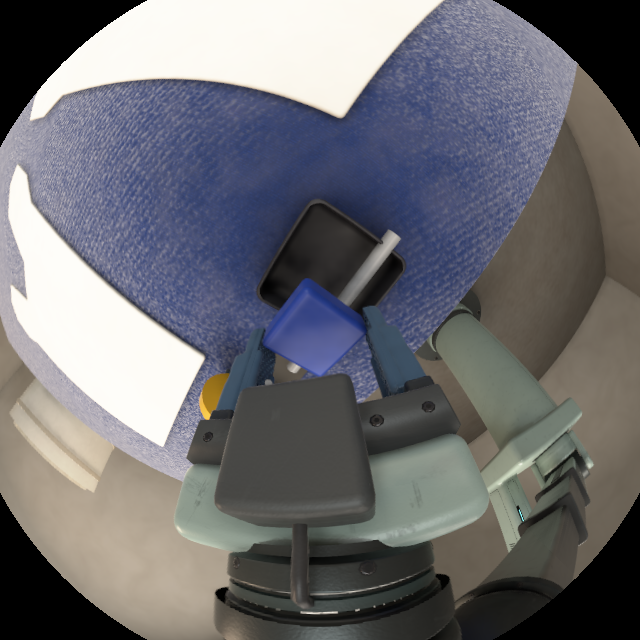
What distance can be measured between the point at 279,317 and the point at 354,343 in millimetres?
49

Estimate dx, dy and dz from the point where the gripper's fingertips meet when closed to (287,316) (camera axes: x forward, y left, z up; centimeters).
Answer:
(-3.2, 1.6, 1.2)

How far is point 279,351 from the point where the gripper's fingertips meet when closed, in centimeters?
3.3

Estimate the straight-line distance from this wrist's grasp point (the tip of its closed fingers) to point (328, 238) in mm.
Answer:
76

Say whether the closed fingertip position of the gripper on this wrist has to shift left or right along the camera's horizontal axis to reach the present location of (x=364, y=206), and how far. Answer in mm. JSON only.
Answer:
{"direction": "right", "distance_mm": 39}

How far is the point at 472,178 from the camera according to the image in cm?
14.1

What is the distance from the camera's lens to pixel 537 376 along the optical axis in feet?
5.067

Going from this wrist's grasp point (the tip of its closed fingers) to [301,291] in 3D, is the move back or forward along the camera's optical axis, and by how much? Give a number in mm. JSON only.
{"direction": "back", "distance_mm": 38}

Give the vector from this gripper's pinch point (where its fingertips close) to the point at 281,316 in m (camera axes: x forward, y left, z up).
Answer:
(-0.030, 0.020, 0.012)

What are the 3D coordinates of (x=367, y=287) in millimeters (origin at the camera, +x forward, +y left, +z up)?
(190, -42, 29)

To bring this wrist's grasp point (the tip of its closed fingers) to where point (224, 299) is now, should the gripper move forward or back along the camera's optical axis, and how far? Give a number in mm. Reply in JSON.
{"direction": "forward", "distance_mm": 37}

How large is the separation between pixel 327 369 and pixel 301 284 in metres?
0.060

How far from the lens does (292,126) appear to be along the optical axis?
0.404 feet

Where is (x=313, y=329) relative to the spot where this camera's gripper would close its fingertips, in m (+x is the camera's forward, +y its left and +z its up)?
(-0.028, 0.001, 0.004)

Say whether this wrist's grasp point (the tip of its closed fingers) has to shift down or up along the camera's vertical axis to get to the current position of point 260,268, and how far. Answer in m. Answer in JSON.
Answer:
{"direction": "up", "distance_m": 0.055}

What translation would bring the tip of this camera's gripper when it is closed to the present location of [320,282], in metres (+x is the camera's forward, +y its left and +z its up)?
(0.028, -0.003, 0.042)

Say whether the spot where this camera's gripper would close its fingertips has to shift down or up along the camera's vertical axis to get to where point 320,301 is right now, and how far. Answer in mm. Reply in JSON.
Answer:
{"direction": "up", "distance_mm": 20}

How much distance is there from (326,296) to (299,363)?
4.8 centimetres

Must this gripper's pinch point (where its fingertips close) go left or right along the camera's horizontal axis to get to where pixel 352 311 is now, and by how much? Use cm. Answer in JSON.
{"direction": "right", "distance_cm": 2.4}

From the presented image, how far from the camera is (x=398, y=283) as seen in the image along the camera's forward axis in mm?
194
